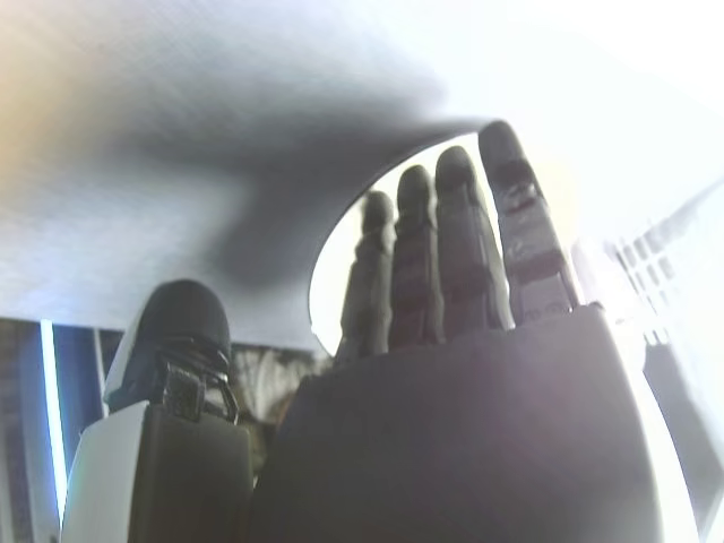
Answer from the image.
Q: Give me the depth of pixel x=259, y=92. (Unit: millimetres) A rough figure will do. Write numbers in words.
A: one hundred thirty-eight millimetres
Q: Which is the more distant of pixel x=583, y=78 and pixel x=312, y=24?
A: pixel x=583, y=78
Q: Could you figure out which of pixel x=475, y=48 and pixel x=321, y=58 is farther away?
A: pixel x=475, y=48
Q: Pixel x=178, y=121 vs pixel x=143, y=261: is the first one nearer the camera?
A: yes
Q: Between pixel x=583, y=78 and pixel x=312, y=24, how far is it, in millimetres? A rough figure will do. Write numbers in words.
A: one hundred fifty-five millimetres
